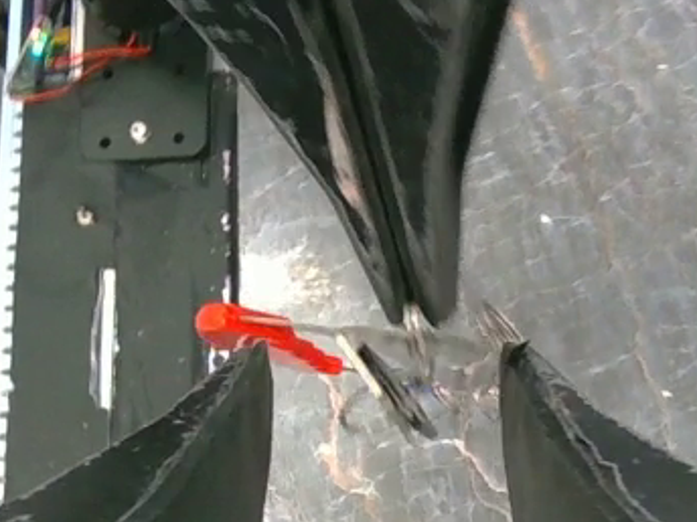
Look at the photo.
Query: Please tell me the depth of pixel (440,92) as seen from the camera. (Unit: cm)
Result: 12.7 cm
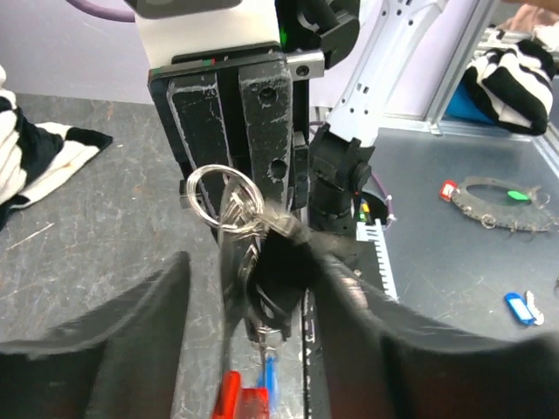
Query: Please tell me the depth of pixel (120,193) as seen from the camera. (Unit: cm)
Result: 59.5 cm
